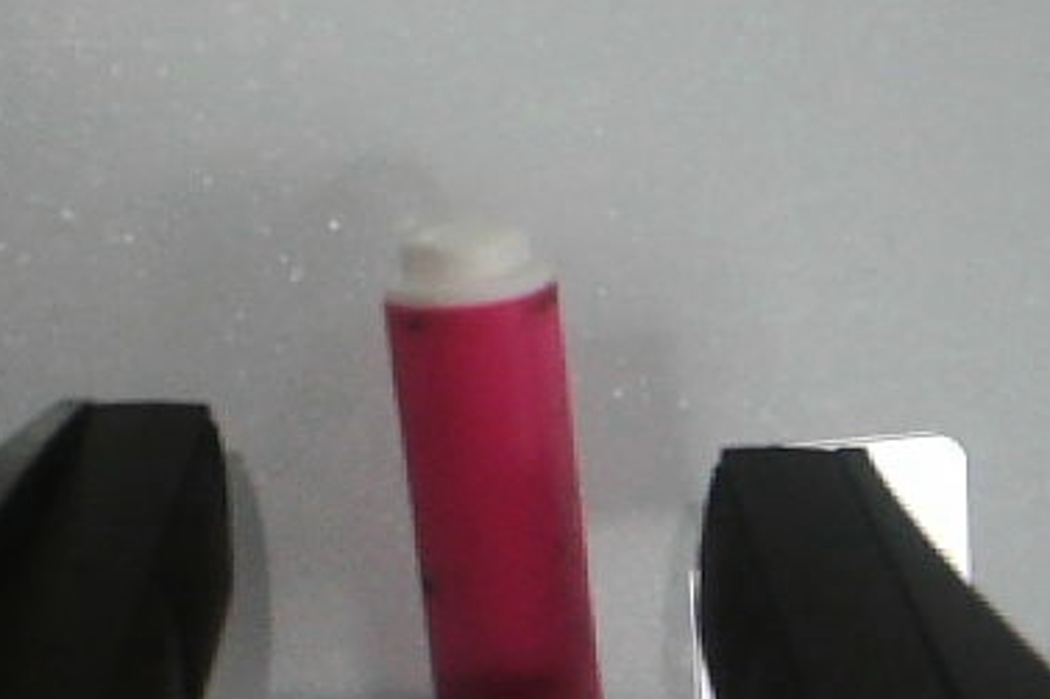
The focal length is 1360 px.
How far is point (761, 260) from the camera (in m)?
0.131
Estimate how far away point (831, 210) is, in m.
0.132
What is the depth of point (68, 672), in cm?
8.3
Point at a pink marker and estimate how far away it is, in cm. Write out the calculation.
Pixel: (472, 307)
Edge pixels: (427, 600), (585, 581)
Apparent size = √((585 - 427)² + (600 - 581)²) = 159 px
Real size ≈ 1.4 cm
Depth = focal length × real size / apparent size = 1360 × 1.4 / 159 = 12.0 cm
